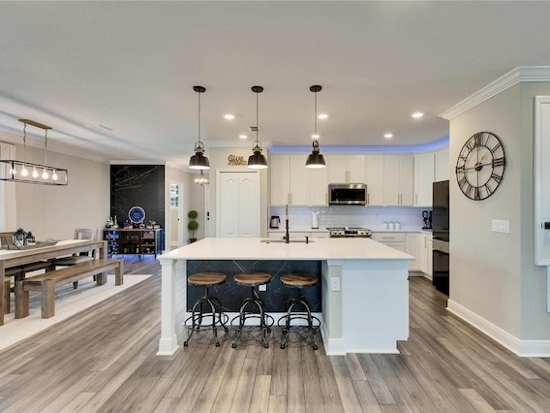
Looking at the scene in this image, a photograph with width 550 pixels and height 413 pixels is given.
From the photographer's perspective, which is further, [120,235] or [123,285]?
[120,235]

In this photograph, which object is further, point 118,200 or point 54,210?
point 118,200

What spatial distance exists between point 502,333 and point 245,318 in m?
2.59

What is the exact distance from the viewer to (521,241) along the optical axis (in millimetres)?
2514

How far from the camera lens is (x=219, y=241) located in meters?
3.63

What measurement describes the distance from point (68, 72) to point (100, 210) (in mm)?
5439

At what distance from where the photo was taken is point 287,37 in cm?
205

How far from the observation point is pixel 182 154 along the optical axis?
6972mm

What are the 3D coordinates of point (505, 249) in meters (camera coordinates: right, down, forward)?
(2.29, 0.43, 2.68)

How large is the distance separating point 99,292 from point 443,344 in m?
4.88

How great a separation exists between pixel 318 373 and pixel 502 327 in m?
1.98

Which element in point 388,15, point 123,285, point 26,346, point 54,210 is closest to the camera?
point 388,15

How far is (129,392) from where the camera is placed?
6.92 ft

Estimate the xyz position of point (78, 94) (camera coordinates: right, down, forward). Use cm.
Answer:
(-219, -125, 324)

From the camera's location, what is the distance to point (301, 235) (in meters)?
5.60

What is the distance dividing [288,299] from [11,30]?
3341 mm

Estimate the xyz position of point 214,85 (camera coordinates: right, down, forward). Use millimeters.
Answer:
(-622, -1248, 2931)

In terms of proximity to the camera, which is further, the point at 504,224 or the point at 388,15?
the point at 504,224

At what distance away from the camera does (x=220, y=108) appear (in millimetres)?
3567

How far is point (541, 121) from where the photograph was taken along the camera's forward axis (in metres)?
2.48

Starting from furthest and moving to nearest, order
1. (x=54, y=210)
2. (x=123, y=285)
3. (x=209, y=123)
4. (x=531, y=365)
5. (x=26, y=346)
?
1. (x=54, y=210)
2. (x=123, y=285)
3. (x=209, y=123)
4. (x=26, y=346)
5. (x=531, y=365)

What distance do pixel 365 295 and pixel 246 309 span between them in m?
1.43

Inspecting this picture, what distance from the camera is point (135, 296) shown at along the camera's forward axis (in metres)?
4.39
